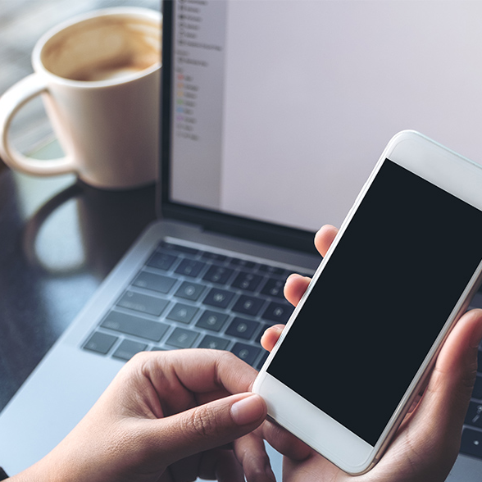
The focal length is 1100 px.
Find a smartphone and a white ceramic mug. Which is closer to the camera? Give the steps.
Smartphone: at (385, 299), depth ≈ 47.3 cm
White ceramic mug: at (93, 98), depth ≈ 64.8 cm
Compare the depths: 47.3 < 64.8
Closer to the camera: smartphone
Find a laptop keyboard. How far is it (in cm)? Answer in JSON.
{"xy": [252, 300], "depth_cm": 60.8}
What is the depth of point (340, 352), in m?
0.481
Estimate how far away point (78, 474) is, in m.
0.493
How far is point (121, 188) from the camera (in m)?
0.716
